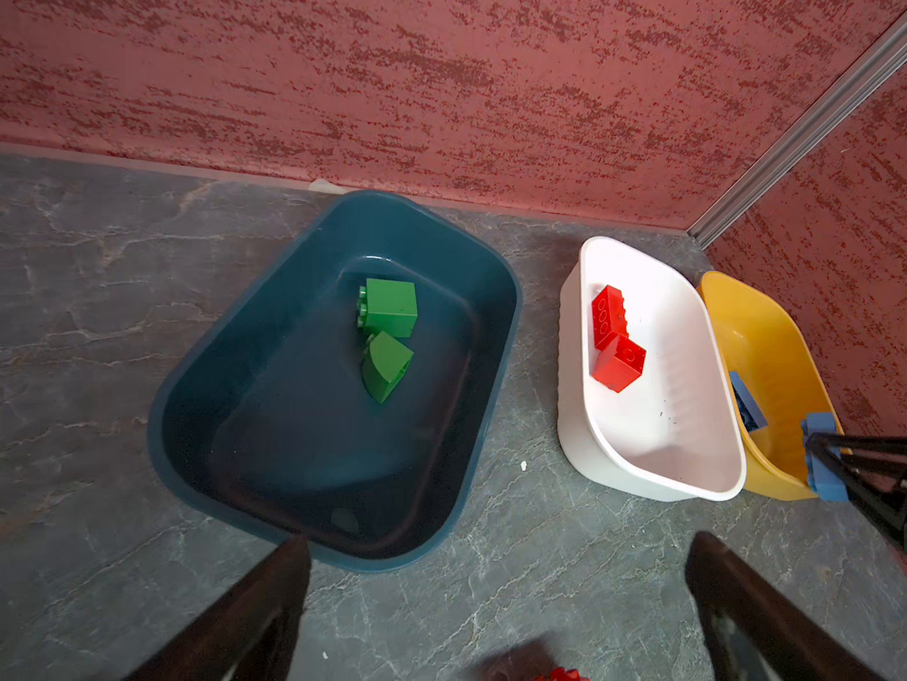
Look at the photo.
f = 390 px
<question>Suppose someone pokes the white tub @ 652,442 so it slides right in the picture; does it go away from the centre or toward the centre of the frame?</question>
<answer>away from the centre</answer>
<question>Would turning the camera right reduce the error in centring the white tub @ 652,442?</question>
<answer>yes</answer>
